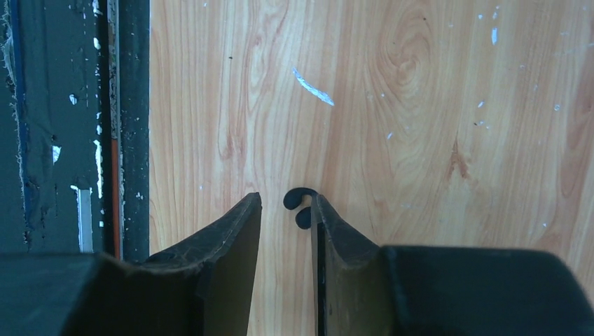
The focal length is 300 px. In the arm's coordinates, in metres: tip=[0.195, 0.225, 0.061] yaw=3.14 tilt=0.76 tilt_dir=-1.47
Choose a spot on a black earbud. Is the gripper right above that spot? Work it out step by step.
Black earbud: at (302, 221)
Going straight down, the gripper lands at: (292, 184)
Error right in the image ~ 0.007 m
Error up in the image ~ -0.024 m
Image right, in the arm's axes = (cos(yaw), sin(yaw)) = (cos(3.14), sin(3.14)) = (-1.000, 0.002)
Image up, in the arm's axes = (-sin(yaw), cos(yaw)) = (-0.002, -1.000)
Move = error right * image right + error up * image up = 0.007 * (-1.000, 0.002) + (-0.024) * (-0.002, -1.000) = (-0.007, 0.024) m
Target = tip + move = (0.195, 0.225) + (-0.007, 0.024) = (0.188, 0.249) m
Distance to move = sqrt((-0.007)**2 + 0.024**2) = 0.025 m
Lined up (within 0.02 m)? 0.025 >= 0.02, so no
